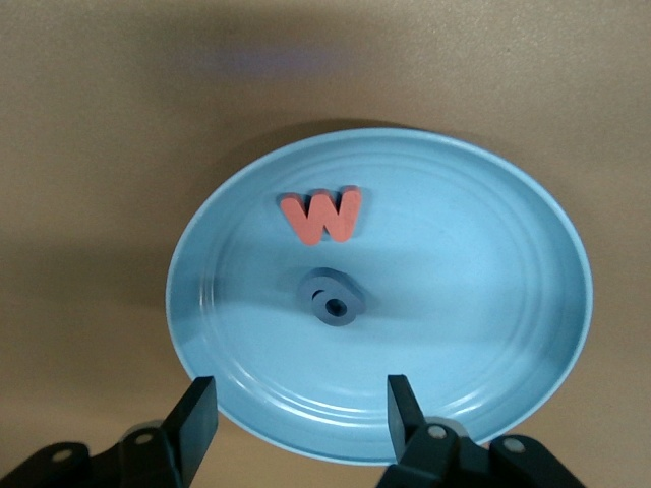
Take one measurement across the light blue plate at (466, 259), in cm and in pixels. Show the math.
True span ≈ 18.8 cm
Opposite edges: (172, 338), (583, 249)
Span in pixels = √((583 - 172)² + (338 - 249)²) = 421 px
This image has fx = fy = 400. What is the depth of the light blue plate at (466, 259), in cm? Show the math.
Distance = focal length · true span / span in pixels = 400 · 18.8 / 421 = 17.9 cm
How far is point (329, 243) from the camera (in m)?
0.190
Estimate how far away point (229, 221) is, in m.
0.178
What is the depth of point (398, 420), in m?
0.128
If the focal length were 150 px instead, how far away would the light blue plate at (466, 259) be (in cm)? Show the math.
Distance = focal length · true span / span in pixels = 150 · 18.8 / 421 = 6.7 cm
